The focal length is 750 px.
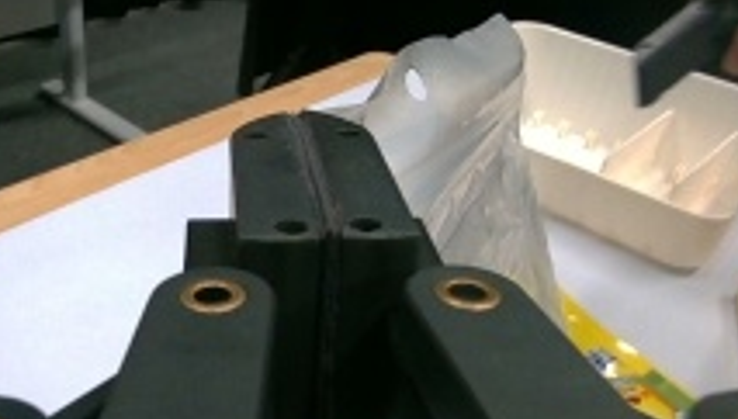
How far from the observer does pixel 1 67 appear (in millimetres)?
2192

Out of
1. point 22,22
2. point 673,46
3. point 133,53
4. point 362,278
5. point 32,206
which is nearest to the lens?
point 362,278

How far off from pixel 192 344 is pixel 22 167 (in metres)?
1.880

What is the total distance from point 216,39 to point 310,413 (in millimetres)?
2666

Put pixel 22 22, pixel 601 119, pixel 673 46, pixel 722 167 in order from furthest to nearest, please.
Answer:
1. pixel 22 22
2. pixel 601 119
3. pixel 722 167
4. pixel 673 46

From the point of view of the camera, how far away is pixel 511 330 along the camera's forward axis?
0.074 meters

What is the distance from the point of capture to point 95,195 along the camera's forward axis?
1.732 feet

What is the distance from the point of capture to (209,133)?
2.164 feet

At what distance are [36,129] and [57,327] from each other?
5.518 feet

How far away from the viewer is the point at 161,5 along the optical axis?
2.805 meters

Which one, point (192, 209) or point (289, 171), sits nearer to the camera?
point (289, 171)

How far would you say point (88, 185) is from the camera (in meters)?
0.559

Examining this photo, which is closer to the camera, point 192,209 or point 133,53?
point 192,209

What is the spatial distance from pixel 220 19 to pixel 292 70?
1.187 metres

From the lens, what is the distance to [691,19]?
0.316m

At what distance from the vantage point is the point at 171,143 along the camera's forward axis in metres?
0.635

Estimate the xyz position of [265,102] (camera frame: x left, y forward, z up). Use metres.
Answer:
(0.102, 0.725, 0.104)

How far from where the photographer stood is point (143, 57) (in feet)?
7.933

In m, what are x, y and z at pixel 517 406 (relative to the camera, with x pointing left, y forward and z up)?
(-0.012, 0.063, -0.016)

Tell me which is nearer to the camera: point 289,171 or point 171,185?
point 289,171

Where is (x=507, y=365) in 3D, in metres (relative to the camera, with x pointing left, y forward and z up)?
(-0.012, 0.069, -0.014)

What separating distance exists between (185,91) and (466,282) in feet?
7.381

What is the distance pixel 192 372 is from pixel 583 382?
3.3cm
